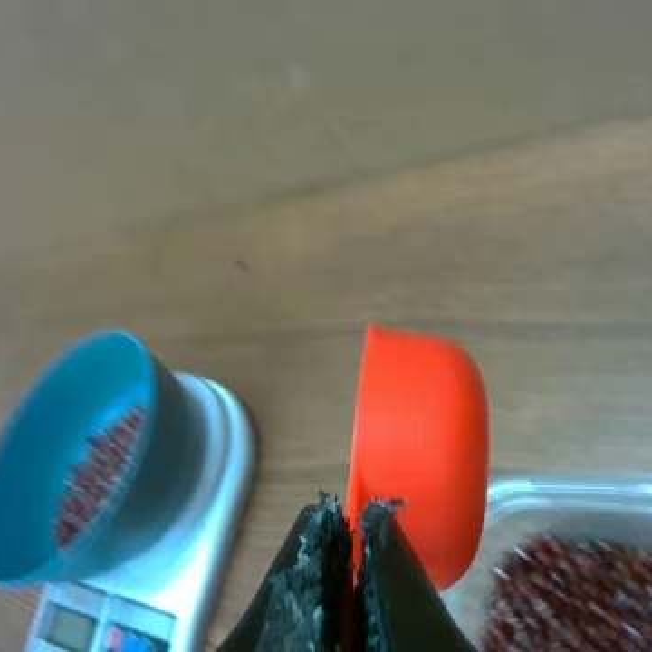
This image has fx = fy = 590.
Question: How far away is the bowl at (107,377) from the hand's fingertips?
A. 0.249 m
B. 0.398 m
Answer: B

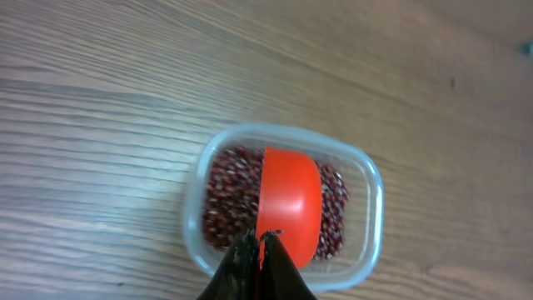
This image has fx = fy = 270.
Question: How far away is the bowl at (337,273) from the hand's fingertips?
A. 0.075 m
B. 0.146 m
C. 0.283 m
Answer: B

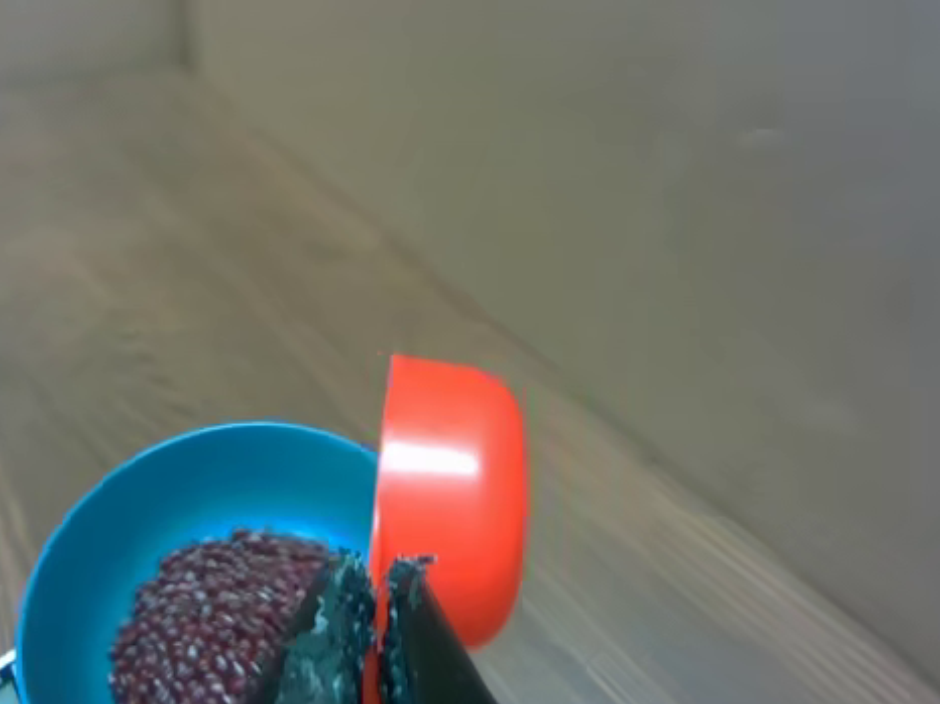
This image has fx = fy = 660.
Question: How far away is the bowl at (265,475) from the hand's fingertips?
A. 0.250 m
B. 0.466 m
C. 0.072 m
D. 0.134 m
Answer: A

